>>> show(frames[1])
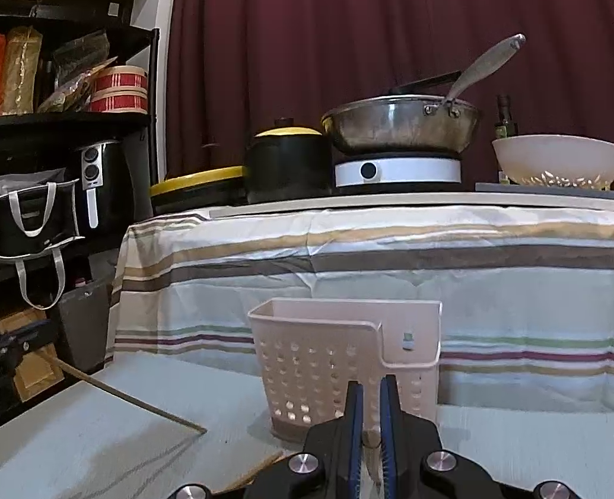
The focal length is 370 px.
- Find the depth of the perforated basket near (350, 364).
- Close to 310 mm.
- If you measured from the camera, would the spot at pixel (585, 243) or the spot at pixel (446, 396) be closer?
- Looks like the spot at pixel (585, 243).
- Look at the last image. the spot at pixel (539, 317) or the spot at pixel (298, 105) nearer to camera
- Pretty sure it's the spot at pixel (539, 317).
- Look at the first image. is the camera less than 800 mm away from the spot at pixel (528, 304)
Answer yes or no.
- Yes.
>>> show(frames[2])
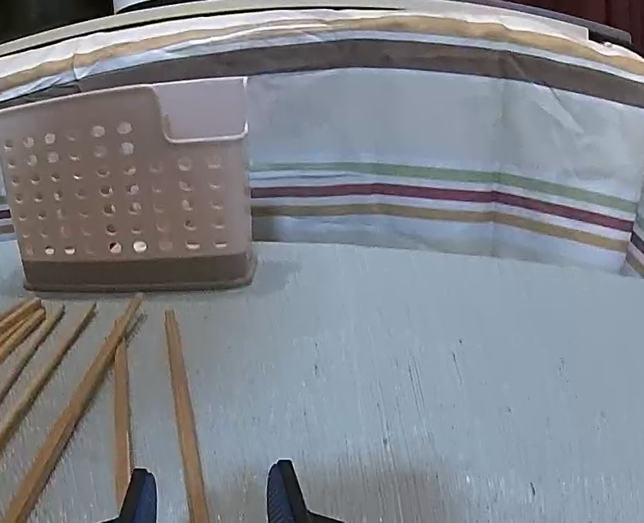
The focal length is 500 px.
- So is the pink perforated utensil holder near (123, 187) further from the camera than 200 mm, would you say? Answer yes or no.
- Yes.
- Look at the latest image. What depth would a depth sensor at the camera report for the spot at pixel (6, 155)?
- Around 303 mm.
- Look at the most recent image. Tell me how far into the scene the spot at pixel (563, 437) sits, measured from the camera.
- 201 mm from the camera.
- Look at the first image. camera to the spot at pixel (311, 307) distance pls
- Approximately 382 mm.
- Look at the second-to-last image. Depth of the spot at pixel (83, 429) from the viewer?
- About 392 mm from the camera.
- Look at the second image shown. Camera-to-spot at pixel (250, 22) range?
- The spot at pixel (250, 22) sits about 470 mm away.
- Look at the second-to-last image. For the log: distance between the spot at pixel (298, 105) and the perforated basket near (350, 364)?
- roughly 978 mm
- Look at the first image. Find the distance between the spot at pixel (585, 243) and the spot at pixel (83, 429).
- The distance is about 704 mm.
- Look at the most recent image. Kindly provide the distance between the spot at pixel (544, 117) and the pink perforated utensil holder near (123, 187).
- Close to 390 mm.
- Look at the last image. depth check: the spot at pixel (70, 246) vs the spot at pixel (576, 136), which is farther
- The spot at pixel (576, 136) is further.
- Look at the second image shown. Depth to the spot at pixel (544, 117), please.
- Its depth is about 448 mm.
